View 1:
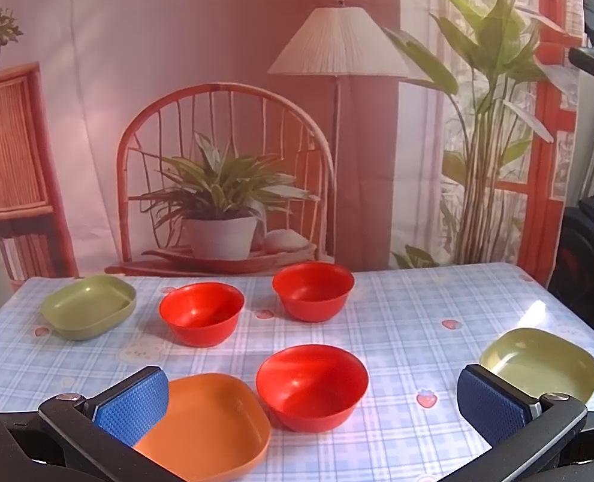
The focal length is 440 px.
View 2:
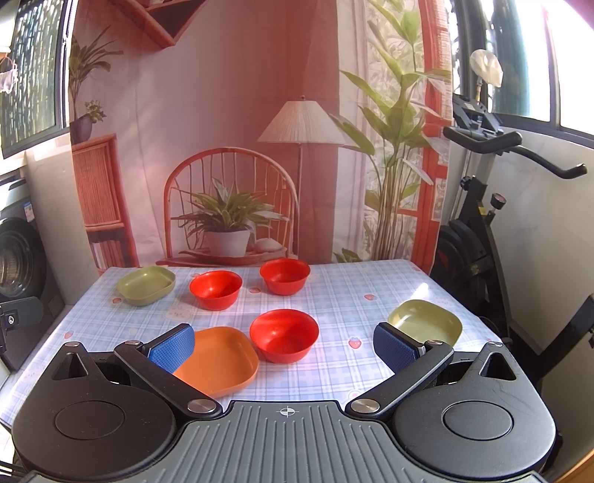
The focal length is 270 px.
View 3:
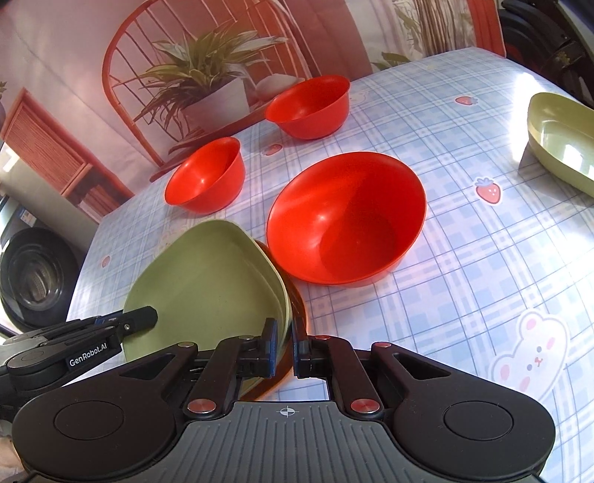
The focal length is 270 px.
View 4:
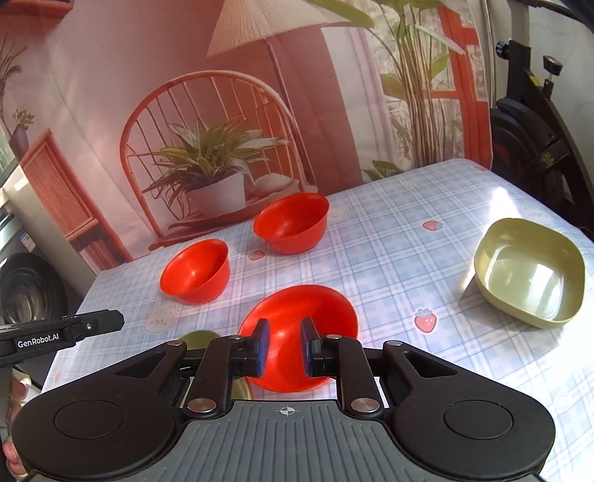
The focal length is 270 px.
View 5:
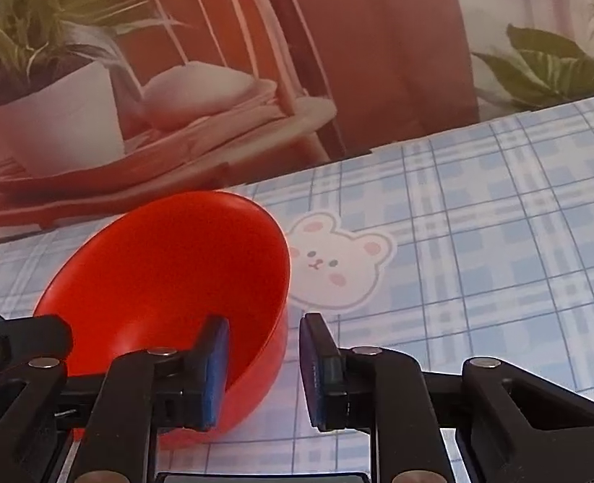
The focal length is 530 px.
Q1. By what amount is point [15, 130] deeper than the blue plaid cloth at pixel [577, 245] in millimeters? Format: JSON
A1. {"value_mm": 207}

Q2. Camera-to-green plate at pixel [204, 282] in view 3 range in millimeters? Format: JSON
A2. {"value_mm": 205}

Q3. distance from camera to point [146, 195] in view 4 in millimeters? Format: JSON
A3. {"value_mm": 609}

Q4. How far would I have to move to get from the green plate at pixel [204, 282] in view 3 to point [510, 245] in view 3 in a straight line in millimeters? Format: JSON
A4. {"value_mm": 239}

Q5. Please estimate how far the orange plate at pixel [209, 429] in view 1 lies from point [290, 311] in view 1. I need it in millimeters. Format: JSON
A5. {"value_mm": 228}

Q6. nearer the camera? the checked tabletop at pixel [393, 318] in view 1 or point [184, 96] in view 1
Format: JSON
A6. {"value": "checked tabletop at pixel [393, 318] in view 1"}

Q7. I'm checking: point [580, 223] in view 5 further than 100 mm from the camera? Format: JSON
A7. {"value": true}

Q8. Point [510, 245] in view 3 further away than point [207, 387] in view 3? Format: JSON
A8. {"value": true}

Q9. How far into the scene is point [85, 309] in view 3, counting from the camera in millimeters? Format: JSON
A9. {"value_mm": 397}

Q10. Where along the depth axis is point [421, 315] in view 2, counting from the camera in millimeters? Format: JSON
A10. {"value_mm": 530}

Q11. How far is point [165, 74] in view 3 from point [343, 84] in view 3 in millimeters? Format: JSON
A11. {"value_mm": 366}

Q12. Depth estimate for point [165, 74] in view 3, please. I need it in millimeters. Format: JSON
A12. {"value_mm": 427}

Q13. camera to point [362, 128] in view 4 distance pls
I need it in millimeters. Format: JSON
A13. {"value_mm": 545}

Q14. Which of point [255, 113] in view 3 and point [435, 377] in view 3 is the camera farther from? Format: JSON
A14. {"value": "point [255, 113] in view 3"}

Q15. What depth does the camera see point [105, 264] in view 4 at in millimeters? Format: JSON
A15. {"value_mm": 721}

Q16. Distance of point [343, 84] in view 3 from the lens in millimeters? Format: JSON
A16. {"value_mm": 301}

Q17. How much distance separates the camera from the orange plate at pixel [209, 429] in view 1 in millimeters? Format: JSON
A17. {"value_mm": 448}

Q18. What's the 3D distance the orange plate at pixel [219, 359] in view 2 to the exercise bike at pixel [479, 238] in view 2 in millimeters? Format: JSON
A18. {"value_mm": 877}

